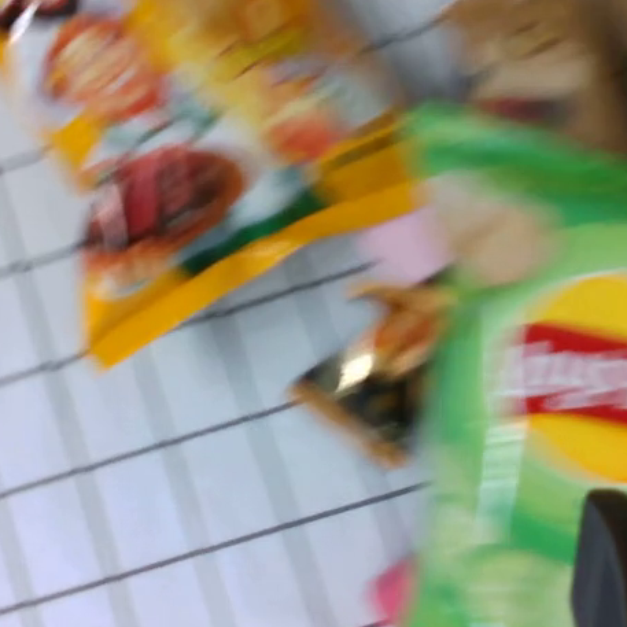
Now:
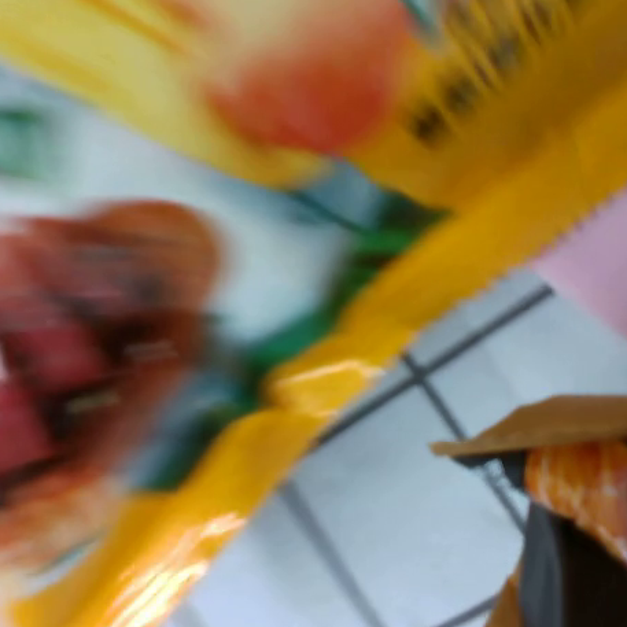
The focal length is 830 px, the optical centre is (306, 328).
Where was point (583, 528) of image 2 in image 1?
on the gripper
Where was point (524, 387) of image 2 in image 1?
[353, 314]
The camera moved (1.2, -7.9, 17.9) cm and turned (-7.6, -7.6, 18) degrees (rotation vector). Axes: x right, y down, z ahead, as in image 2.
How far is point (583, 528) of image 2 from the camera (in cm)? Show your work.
Same point in image 1: it moves with the camera, so can't triangulate
Depth: about 10.0 cm
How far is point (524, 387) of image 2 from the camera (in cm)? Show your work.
Same point in image 1: (353, 314)
Lens distortion: small
Corrected for the turn = (353, 314) rotated by (7.6, 7.6, -18) degrees = (440, 172)
Parallax in y = 172 - 387 = -215 px
Pixels from centre = 172 - 328 = -156 px
Depth = (focal length * move down - pixels from centre * move ahead) / parallax = (830 * (-7.9) - (-156) * 17.9) / (-215) = (-6557 - (-2792.4)) / (-215) = -3764.6 / (-215) = 17.5 cm
